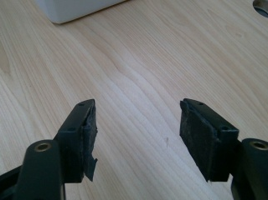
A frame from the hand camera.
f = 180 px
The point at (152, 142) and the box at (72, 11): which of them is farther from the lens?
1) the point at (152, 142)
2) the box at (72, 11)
2)
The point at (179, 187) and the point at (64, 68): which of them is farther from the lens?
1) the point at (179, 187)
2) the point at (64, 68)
2)
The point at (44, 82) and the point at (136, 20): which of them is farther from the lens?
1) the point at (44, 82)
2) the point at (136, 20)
2)
